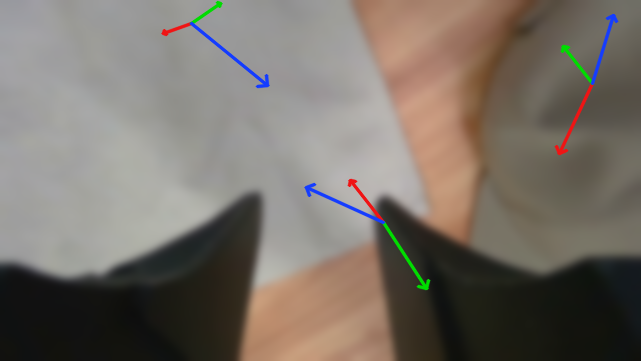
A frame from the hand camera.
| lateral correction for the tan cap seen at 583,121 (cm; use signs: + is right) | 13.7 |
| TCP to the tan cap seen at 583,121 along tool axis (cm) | 5.0 |
